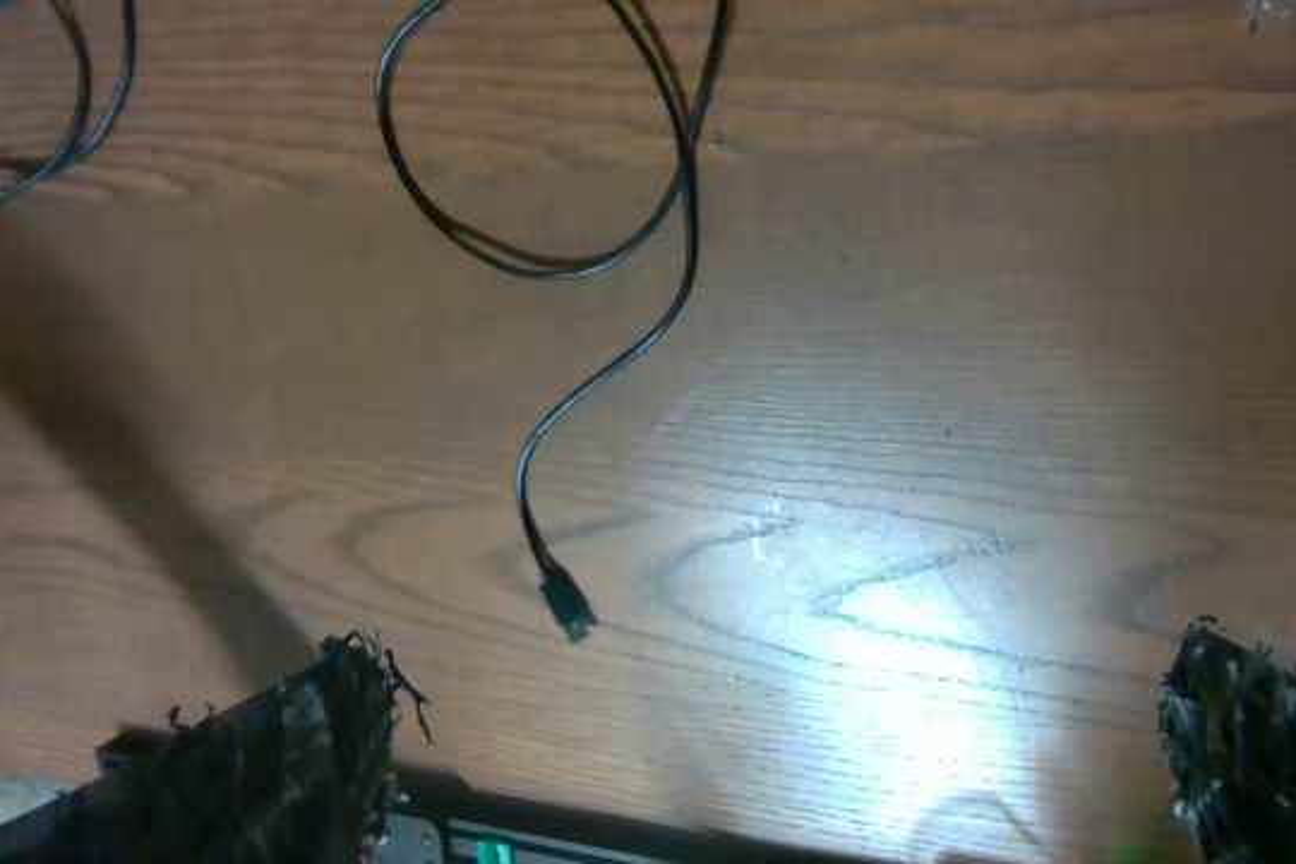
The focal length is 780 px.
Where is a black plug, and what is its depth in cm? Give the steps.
Location: (560, 589)
Endpoints: (543, 565), (586, 634)
Apparent size = √((586 - 543)² + (634 - 565)²) = 81 px
Physical size ≈ 4.7 cm
Distance from the camera = focal length × physical size / apparent size = 780 × 4.7 / 81 = 45.3 cm
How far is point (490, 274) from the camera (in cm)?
41.3
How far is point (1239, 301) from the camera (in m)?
0.324
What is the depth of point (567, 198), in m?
0.392
